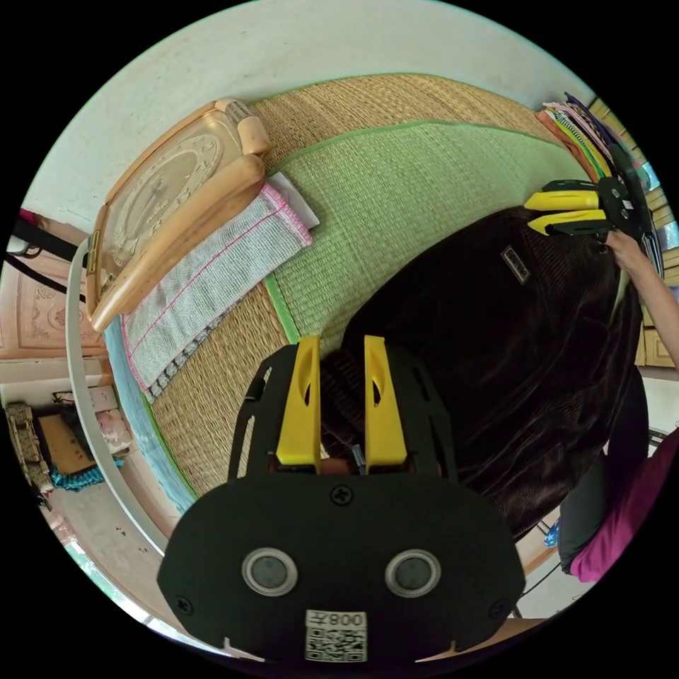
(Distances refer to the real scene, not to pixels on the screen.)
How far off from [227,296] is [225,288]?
1.1cm

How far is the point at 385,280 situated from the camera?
257 millimetres

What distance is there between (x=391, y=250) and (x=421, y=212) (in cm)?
8.7

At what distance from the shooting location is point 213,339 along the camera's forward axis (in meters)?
0.27

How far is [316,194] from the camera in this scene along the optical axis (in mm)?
255

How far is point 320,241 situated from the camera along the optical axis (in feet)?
0.86

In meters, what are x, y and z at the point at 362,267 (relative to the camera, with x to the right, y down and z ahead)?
(0.028, -0.109, 0.261)

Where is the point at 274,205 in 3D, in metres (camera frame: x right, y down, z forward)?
(-0.098, -0.205, 0.238)

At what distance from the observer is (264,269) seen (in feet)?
0.81

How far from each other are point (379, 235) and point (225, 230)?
233mm

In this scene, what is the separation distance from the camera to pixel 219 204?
0.20 metres

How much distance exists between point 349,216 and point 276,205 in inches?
4.28

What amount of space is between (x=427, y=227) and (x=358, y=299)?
0.16 m

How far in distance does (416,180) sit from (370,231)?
13.7 centimetres

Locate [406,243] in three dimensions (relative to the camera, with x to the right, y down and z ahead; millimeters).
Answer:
(92, -147, 256)

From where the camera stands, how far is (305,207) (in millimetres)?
248

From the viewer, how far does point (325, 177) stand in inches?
10.03

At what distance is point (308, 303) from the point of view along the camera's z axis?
262mm
